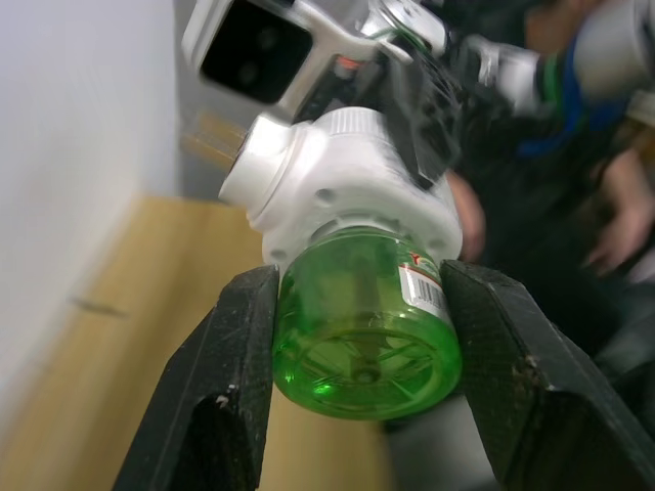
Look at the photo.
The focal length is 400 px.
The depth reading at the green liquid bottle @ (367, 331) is 8 cm.
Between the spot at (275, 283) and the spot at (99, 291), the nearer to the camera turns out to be the spot at (275, 283).
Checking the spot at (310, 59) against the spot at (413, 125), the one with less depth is the spot at (413, 125).
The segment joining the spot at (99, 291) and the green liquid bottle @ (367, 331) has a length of 42 cm.
